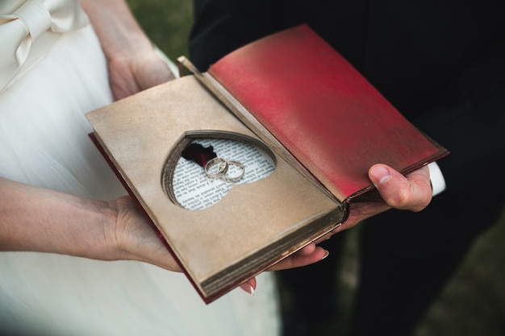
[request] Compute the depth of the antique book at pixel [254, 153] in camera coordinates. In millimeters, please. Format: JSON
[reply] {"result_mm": 610}
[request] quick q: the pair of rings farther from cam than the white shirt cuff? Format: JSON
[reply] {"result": false}
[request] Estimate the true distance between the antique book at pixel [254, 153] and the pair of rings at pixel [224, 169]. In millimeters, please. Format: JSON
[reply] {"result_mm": 35}
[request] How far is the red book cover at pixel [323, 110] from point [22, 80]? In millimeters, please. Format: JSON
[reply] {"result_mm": 268}
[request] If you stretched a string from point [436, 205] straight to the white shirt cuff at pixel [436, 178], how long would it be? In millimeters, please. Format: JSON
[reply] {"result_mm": 88}
